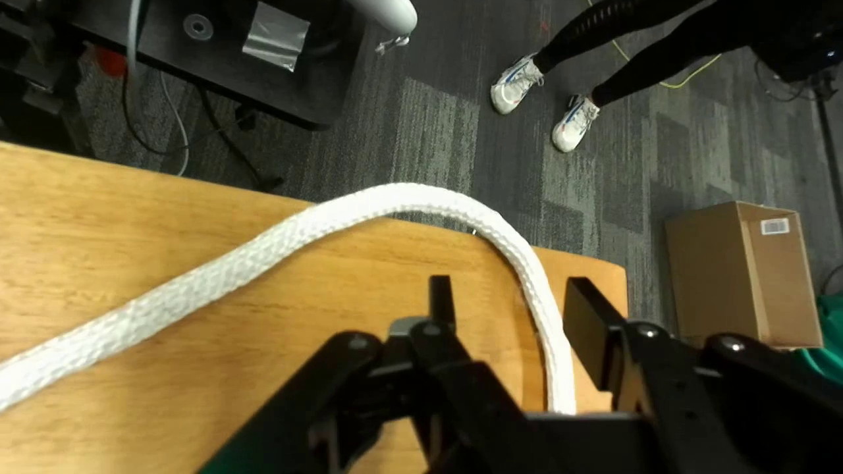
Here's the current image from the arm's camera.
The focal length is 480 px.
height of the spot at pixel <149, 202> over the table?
approx. 0.0 cm
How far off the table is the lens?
approx. 20.6 cm
